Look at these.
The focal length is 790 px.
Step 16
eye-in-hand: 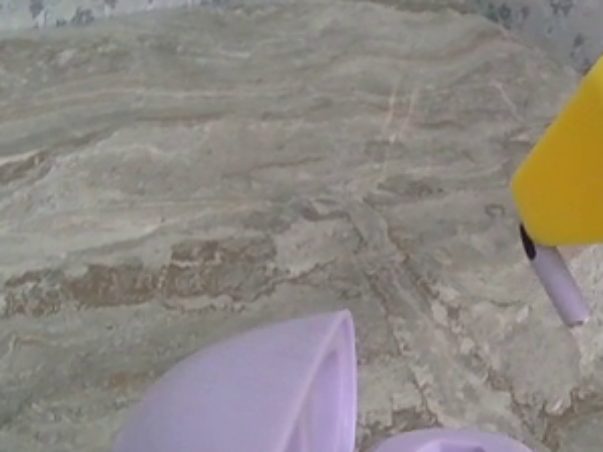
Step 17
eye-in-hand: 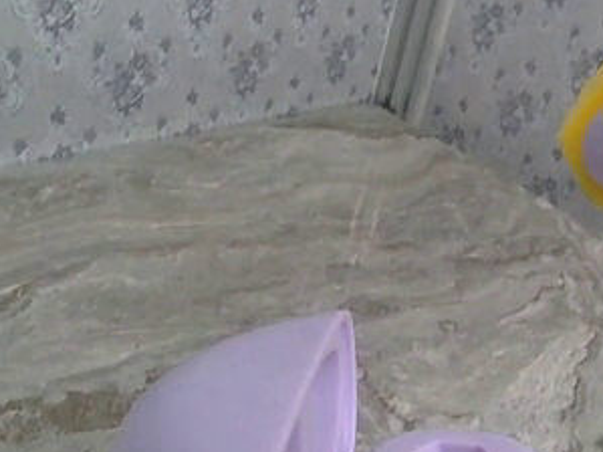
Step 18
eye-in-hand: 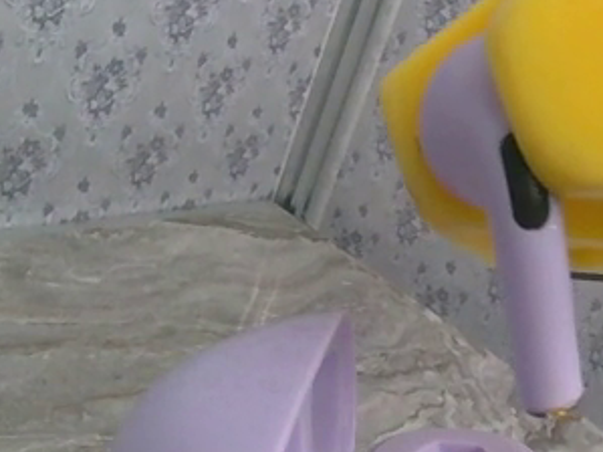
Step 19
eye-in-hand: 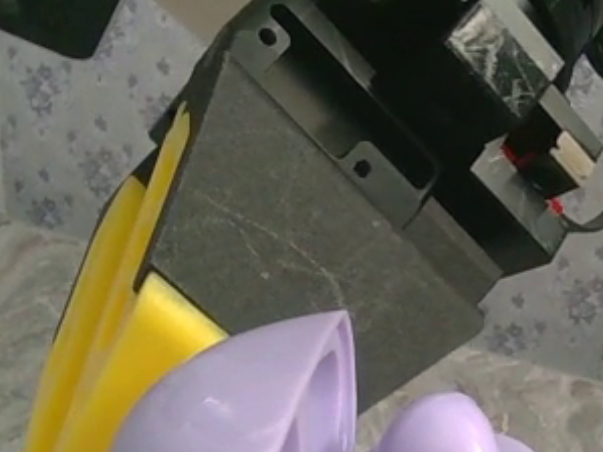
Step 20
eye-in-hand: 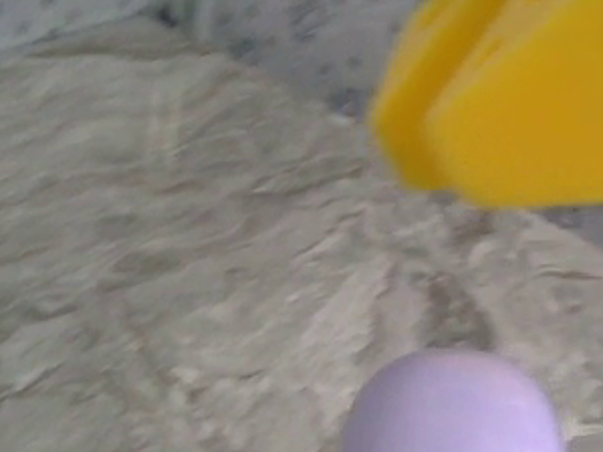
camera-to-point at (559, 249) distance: 58.1 centimetres
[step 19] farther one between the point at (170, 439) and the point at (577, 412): The point at (577, 412)
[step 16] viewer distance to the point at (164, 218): 39.3 centimetres
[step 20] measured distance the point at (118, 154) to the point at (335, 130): 18.1 centimetres
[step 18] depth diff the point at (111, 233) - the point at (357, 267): -9.6 centimetres
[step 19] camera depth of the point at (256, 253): 11.6 centimetres
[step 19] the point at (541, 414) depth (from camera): 55.6 centimetres
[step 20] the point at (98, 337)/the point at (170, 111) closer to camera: The point at (98, 337)
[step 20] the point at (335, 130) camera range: 65.3 centimetres
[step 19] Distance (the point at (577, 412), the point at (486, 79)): 50.7 centimetres
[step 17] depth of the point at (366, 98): 83.9 centimetres
